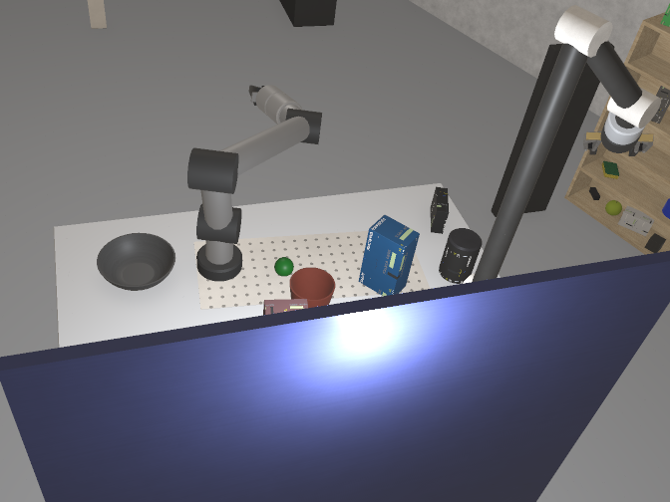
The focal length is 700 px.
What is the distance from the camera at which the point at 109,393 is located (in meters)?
0.870

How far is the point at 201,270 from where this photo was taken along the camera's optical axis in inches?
58.83

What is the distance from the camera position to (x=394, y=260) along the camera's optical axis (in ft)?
4.744

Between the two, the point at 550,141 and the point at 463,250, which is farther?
the point at 463,250

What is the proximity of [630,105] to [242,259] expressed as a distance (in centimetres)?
84.5

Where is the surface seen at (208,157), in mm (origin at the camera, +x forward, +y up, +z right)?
(1249, 166, -226)

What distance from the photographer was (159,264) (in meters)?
1.511

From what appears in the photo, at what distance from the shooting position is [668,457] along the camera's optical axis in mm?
2428

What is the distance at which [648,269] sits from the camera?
1047 millimetres

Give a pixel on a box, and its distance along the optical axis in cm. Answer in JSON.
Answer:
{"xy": [439, 210], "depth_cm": 165.4}

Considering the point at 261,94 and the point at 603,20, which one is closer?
the point at 603,20

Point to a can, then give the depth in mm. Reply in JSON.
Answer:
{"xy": [460, 255], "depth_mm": 1519}

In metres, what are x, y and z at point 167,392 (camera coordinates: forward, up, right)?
(0.904, -0.184, -0.217)

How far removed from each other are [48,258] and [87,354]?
2.129 metres

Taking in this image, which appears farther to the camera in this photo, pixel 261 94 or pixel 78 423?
pixel 261 94

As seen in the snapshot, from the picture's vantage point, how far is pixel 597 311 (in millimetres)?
1088

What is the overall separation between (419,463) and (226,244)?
22.89 inches

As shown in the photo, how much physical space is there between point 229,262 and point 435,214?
506 millimetres

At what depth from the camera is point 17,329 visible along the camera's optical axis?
2.503 m

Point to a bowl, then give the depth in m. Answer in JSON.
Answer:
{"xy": [136, 261], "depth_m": 1.515}
